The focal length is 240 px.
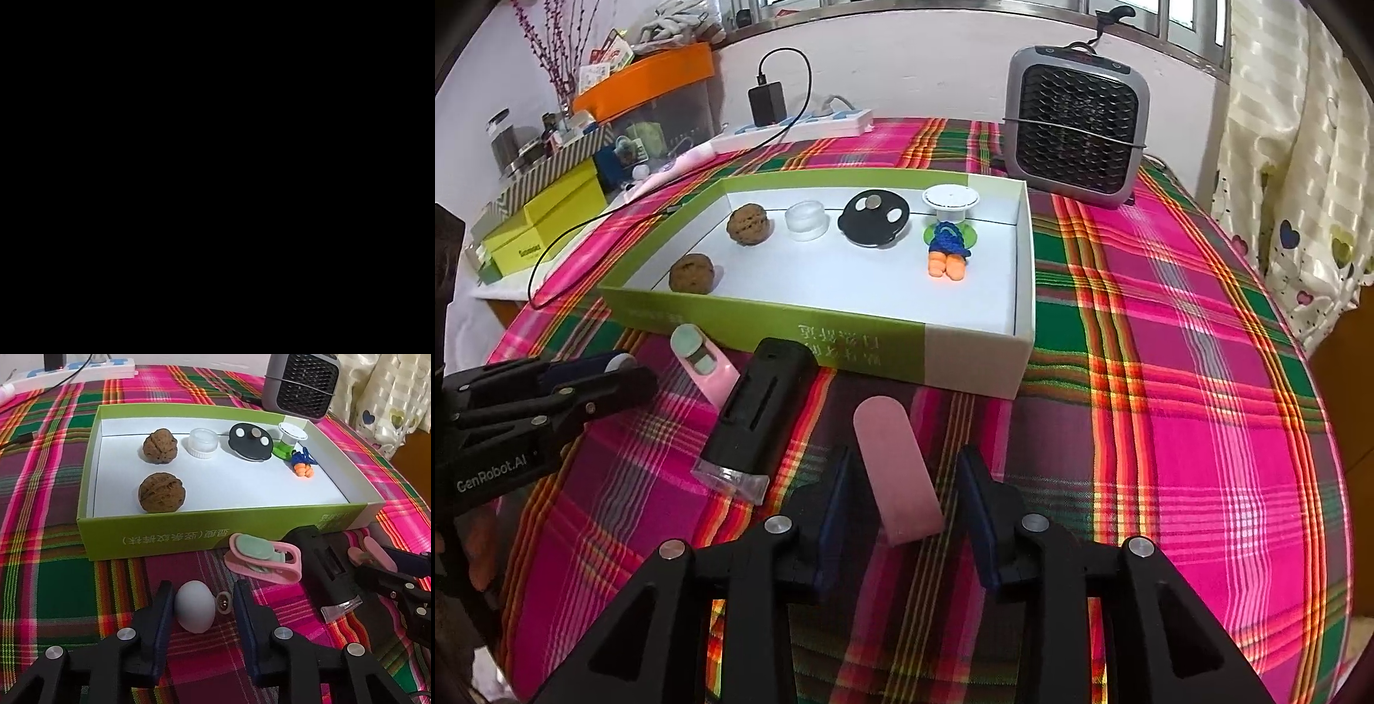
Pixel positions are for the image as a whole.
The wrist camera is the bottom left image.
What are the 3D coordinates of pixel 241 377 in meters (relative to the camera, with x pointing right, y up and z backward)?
(0.065, 0.355, -0.486)

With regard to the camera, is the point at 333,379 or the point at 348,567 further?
the point at 333,379

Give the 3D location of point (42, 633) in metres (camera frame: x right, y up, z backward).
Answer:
(-0.088, -0.055, -0.094)

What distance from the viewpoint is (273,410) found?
325 millimetres

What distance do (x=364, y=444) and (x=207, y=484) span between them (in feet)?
1.249

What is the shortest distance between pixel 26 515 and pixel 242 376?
542mm

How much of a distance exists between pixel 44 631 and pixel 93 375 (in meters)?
0.400

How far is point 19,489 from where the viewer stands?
146 mm

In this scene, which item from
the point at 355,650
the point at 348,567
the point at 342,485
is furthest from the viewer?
the point at 342,485

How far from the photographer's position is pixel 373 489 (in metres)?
0.193

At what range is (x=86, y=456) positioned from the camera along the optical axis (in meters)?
0.133

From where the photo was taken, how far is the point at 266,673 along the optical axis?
0.207 ft

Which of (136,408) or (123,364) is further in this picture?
(123,364)

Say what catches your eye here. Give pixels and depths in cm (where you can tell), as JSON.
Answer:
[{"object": "black disc", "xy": [251, 441], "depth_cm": 22.6}, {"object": "green box", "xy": [203, 533], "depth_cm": 13.3}, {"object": "clear cap", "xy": [203, 443]}]

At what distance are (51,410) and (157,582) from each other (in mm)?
274

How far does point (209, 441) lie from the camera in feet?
0.674

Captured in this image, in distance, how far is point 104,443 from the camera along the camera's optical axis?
0.200 metres

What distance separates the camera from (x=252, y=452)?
0.223 m
